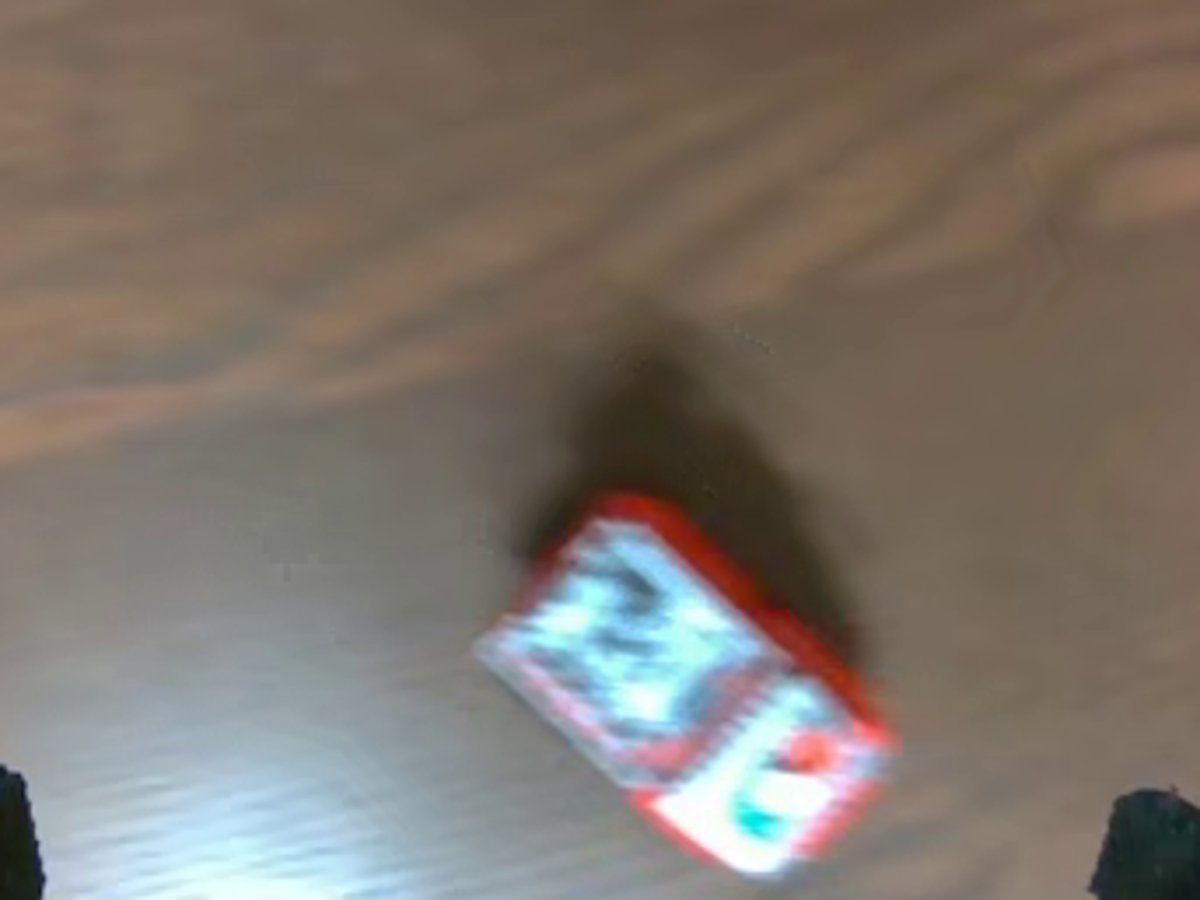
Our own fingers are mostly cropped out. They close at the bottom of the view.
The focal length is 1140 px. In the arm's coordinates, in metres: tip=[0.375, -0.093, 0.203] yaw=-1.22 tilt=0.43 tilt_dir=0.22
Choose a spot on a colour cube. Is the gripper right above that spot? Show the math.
Colour cube: pixel (648, 649)
Spot straight below the gripper: (516, 614)
Offset right in the image ≈ 0.028 m
Offset up in the image ≈ -0.007 m
Image right, in the arm's axes = (cos(yaw), sin(yaw)) = (cos(-1.22), sin(-1.22)) = (0.344, -0.939)
Image up, in the arm's axes = (-sin(yaw), cos(yaw)) = (0.939, 0.344)
Move = offset right * image right + offset up * image up = 0.028 * (0.344, -0.939) + (-0.007) * (0.939, 0.344) = (0.003, -0.029) m
Goal = tip + move = (0.375, -0.093) + (0.003, -0.029) = (0.378, -0.122) m
Distance to move = sqrt(0.003^2 + (-0.029)^2) = 0.029 m
Lined up (within 0.02 m)? 0.029 >= 0.02, so no
